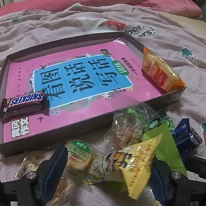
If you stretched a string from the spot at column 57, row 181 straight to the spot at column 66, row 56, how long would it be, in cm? 26.6
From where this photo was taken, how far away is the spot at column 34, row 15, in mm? 445
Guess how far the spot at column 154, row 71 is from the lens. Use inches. 8.8
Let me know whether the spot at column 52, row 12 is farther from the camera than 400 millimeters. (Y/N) Y
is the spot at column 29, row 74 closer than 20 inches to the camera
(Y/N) Y
